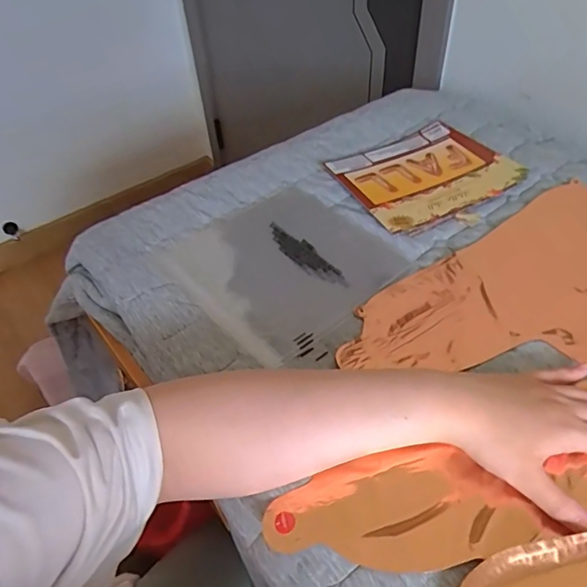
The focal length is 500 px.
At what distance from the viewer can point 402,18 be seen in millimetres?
990

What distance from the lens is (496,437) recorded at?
1.140ft

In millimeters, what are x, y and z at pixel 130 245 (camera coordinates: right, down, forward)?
(-179, -53, 559)

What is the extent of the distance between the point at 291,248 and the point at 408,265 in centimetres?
12.9

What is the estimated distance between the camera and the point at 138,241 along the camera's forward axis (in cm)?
56.4

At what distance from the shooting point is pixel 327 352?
45.1 centimetres

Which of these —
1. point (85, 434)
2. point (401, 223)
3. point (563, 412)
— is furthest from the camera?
point (401, 223)

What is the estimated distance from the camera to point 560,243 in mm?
622

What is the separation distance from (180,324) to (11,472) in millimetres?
209

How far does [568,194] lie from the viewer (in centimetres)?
60.1

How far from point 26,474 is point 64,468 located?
0.067ft

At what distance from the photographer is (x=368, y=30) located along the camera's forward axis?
115.9 centimetres

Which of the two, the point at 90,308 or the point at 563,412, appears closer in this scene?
the point at 563,412

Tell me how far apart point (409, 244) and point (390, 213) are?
0.05 m

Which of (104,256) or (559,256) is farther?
(559,256)

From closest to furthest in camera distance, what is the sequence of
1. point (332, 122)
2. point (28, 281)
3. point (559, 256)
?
point (559, 256) → point (332, 122) → point (28, 281)

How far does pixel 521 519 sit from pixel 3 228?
157.9 centimetres

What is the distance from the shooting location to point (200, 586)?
525 millimetres

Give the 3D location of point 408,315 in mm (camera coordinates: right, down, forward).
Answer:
(111, 22, 473)

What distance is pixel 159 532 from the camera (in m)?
0.59

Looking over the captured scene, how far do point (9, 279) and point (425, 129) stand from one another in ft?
3.96

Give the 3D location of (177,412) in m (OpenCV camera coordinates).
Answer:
(-0.083, 0.086, 0.358)

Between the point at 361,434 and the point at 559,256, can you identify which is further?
the point at 559,256
